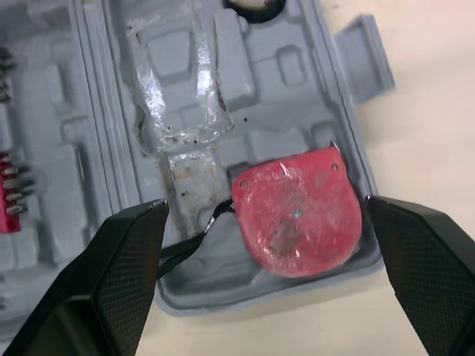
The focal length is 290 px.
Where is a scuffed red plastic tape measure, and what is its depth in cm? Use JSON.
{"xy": [297, 205], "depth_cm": 14.5}
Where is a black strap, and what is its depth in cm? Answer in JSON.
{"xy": [180, 251], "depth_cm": 14.7}
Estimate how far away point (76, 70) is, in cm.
17.9
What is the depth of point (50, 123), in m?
0.176
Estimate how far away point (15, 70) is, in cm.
18.4
